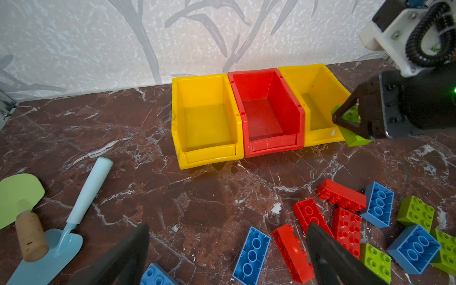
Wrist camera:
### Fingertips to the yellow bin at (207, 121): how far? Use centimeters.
30.3 centimeters

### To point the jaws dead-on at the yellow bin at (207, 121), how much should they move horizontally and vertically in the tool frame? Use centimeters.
left: 4.5 centimeters, down: 4.3 centimeters

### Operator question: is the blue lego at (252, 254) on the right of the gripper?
yes

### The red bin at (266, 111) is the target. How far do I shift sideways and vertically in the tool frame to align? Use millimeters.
right: 99 millimeters, down: 29 millimeters

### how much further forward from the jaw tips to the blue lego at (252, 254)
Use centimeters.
7.3 centimeters

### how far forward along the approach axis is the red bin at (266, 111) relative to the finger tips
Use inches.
12.9 inches

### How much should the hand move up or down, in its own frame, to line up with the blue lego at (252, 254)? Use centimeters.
down: 14.9 centimeters

